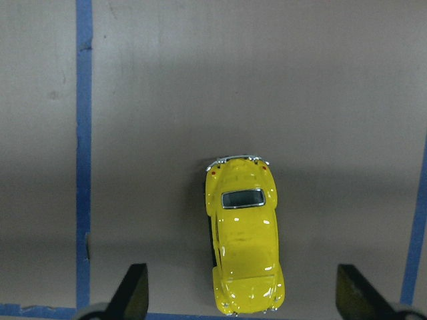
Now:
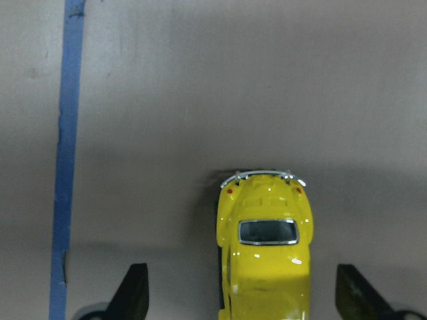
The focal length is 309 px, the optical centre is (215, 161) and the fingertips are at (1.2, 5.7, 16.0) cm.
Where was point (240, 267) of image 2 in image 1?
[224, 226]
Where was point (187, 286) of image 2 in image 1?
[186, 252]
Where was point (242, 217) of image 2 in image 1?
[223, 190]
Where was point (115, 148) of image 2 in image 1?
[122, 148]
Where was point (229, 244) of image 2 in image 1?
[216, 212]
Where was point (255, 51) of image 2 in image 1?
[224, 66]
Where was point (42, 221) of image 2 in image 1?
[67, 211]
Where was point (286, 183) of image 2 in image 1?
[255, 163]
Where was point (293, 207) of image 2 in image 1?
[260, 179]
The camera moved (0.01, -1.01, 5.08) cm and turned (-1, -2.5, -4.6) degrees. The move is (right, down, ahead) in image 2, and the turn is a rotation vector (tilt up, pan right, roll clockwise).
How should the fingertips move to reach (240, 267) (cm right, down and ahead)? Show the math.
In image 1: (224, 226)
Lens distortion: small
With the camera's turn undone = (224, 226) rotated by (1, 2.5, 4.6) degrees = (232, 222)
Shift in y = 222 − 267 = -45 px
Pixels from centre = 222 − 161 = 61 px
Depth = (focal length × move down − pixels from centre × move ahead) ÷ shift = (309 × (-1.01) − 61 × 5.08) ÷ (-45) = (-312.09 − 309.88) ÷ (-45) = -621.97 ÷ (-45) = 13.8 cm
Right of the camera = (x − centre x) × depth ÷ focal length = (240 − 215) × 13.8 ÷ 309 = 1.1 cm
Down from the camera = (y − centre y) × depth ÷ focal length = (267 − 161) × 13.8 ÷ 309 = 4.7 cm
Offset = (right, down, depth) − fingertips = (1.1, 4.7, 13.8) − (1.2, 5.7, 16.0) = (-0.1, -1.0, -2.2) cm
Between the fingers? maybe
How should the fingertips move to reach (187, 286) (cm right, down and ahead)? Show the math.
In image 1: (186, 252)
Lens distortion: small
With the camera's turn undone = (186, 252) rotated by (1, 2.5, 4.6) degrees = (193, 244)
Shift in y = 244 − 286 = -42 px
Pixels from centre = 244 − 161 = 83 px
Depth = (focal length × move down − pixels from centre × move ahead) ÷ shift = (309 × (-1.01) − 83 × 5.08) ÷ (-42) = (-312.09 − 421.64) ÷ (-42) = -733.73 ÷ (-42) = 17.5 cm
Right of the camera = (x − centre x) × depth ÷ focal length = (187 − 215) × 17.5 ÷ 309 = -1.6 cm
Down from the camera = (y − centre y) × depth ÷ focal length = (286 − 161) × 17.5 ÷ 309 = 7.1 cm
Offset = (right, down, depth) − fingertips = (-1.6, 7.1, 17.5) − (1.2, 5.7, 16.0) = (-2.8, 1.4, 1.5) cm
Between the fingers? maybe
